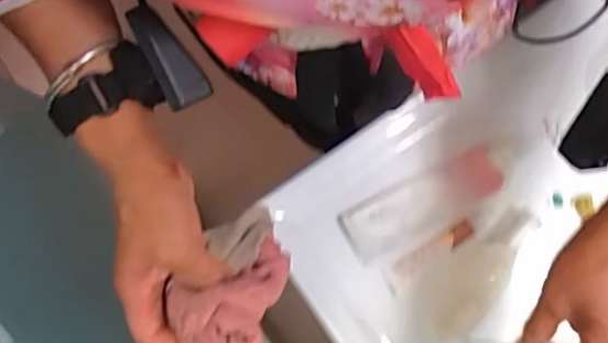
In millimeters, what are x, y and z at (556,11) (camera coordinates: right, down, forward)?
(261, -165, 615)

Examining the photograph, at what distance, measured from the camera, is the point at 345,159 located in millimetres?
630

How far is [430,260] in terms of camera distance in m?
0.590

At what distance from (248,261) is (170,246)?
0.067 metres

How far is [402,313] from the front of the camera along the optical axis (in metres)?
0.590

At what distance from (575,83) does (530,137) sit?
73mm

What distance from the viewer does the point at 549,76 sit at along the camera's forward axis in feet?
1.998

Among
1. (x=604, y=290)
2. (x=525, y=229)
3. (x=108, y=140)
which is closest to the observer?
(x=604, y=290)

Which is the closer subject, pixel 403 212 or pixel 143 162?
pixel 143 162

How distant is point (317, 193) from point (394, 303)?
13.2 centimetres

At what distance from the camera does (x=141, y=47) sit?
0.398 m

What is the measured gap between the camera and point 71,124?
1.352 feet

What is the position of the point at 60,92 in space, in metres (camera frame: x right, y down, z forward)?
(-0.153, -0.050, 0.407)

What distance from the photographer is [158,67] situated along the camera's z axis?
40.3cm

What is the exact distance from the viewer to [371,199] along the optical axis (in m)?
0.610

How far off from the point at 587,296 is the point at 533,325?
4.9cm

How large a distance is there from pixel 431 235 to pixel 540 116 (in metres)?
0.166

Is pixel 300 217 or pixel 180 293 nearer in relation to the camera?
pixel 180 293

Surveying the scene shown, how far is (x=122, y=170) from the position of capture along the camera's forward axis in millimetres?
413

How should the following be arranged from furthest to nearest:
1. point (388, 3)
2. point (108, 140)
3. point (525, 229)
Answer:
1. point (525, 229)
2. point (108, 140)
3. point (388, 3)

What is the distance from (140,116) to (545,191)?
1.313 ft

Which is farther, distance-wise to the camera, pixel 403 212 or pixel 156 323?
pixel 403 212

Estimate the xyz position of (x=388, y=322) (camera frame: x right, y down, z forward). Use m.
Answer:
(0.081, 0.145, 0.591)
